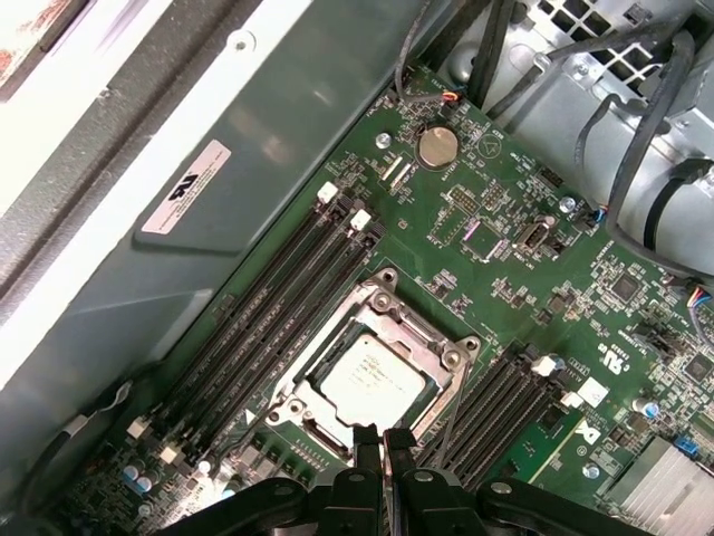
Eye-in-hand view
- So how far away from us is the cpu cover at pixel 450,360 in this picture?
- From the look of it, the cpu cover at pixel 450,360 is 22.4 centimetres from the camera.
- For this image, determine the depth of the spot at pixel 266,418.
- In camera coordinates, the spot at pixel 266,418 has a depth of 22.7 centimetres.
- As seen in the photo, which lies farther from the camera: the spot at pixel 405,212 or the spot at pixel 179,294?
- Checking the spot at pixel 405,212 against the spot at pixel 179,294, the farther from the camera turns out to be the spot at pixel 405,212.
- Under 42 centimetres from the camera, the spot at pixel 533,279?
- yes
